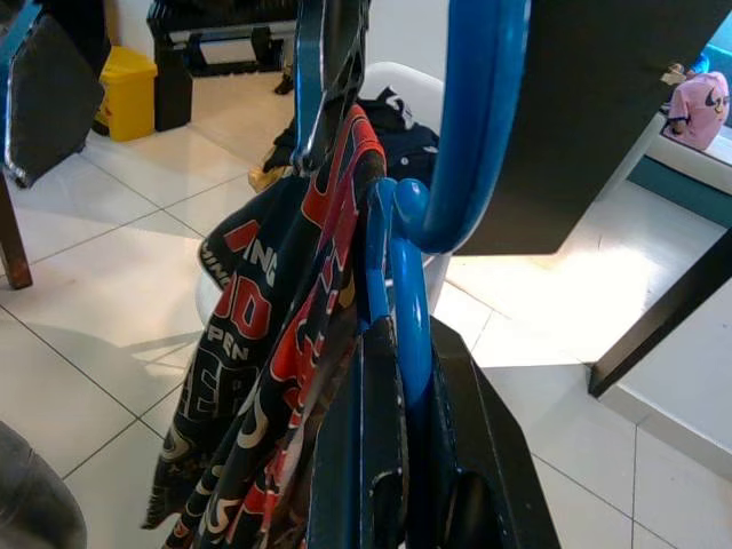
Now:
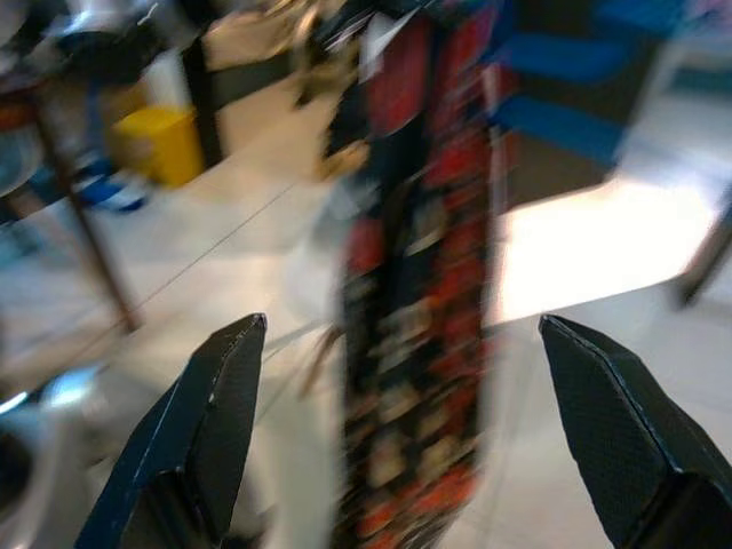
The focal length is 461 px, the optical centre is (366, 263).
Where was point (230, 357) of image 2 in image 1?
on the gripper
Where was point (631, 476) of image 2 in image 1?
on the gripper
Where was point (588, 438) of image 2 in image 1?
on the gripper
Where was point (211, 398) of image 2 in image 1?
on the gripper
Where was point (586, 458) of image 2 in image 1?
on the gripper
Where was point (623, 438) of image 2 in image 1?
on the gripper
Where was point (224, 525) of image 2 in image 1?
on the gripper
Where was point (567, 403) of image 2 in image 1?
on the gripper
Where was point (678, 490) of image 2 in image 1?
on the gripper
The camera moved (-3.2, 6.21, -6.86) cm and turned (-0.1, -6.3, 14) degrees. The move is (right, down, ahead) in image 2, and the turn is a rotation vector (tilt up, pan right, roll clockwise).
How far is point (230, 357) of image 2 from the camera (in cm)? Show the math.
Match in image 1: it moves with the camera, so can't triangulate
Estimated depth ~ 9.0 cm
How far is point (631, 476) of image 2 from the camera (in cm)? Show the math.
Match in image 1: it moves with the camera, so can't triangulate
Estimated depth ~ 7.6 cm
